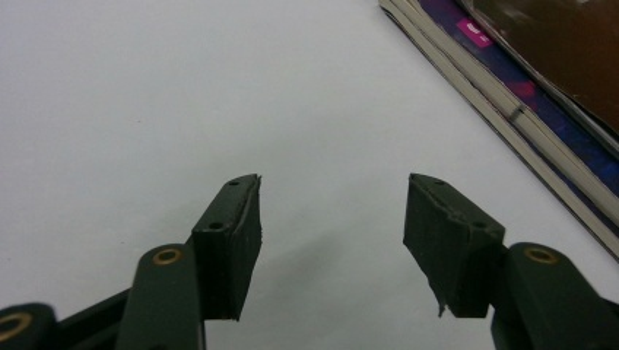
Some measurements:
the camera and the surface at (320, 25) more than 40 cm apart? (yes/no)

no

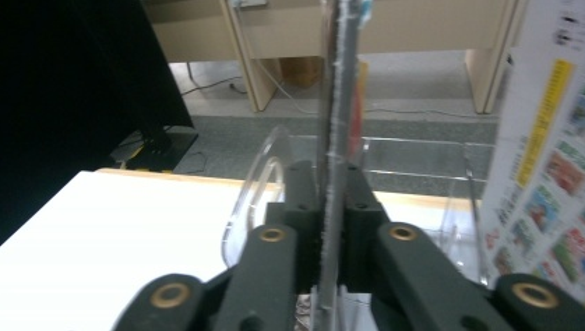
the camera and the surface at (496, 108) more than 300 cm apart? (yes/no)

no

